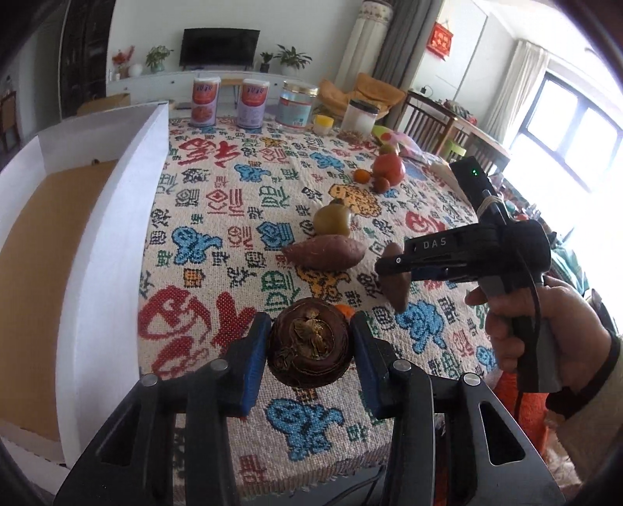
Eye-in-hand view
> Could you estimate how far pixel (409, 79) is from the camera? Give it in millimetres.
1864
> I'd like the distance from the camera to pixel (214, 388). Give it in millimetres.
64
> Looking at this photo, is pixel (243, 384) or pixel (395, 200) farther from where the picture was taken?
pixel (395, 200)
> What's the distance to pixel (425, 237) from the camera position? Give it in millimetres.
173
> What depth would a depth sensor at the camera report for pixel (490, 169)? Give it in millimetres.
2392
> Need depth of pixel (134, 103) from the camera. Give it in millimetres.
1749
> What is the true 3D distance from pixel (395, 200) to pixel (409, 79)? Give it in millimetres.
2463
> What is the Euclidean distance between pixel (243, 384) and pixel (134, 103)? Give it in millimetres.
3139
